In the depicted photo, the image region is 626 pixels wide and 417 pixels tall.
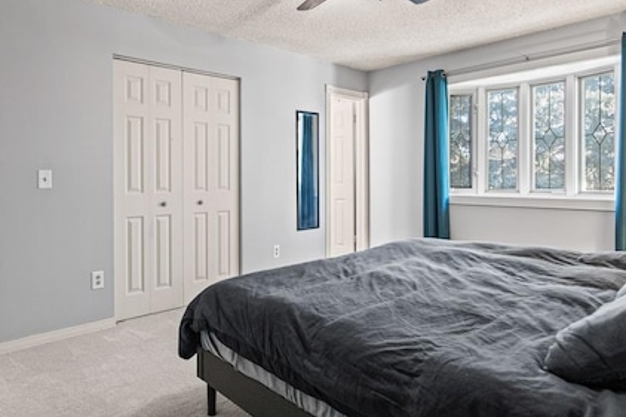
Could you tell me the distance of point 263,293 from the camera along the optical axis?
75.7 inches

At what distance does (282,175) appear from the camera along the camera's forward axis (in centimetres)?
455

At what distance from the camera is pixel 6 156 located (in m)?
2.68

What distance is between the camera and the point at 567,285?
6.95 feet

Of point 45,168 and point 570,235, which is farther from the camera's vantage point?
point 570,235

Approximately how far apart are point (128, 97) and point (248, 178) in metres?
1.36

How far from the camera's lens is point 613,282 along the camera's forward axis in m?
2.09

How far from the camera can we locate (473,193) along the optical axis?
15.9 feet

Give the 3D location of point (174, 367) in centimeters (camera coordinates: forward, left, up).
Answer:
(264, 83, -93)

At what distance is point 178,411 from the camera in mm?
2156

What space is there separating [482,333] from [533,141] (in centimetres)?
353

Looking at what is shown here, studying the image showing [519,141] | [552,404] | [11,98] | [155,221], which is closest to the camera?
[552,404]

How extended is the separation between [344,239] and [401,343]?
4.24 meters

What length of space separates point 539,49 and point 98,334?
14.1ft

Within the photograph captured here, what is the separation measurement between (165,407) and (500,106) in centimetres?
411

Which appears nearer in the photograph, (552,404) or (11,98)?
(552,404)

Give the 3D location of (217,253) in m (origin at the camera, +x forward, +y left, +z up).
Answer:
(4.08, 0.89, -0.40)

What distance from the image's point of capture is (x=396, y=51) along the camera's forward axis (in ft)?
15.1

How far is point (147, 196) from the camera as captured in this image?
3.53 meters

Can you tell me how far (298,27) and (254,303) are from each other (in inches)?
106

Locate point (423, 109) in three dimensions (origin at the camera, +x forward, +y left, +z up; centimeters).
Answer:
(494, -115, 107)

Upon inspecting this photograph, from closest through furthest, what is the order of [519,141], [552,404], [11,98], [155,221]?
[552,404], [11,98], [155,221], [519,141]
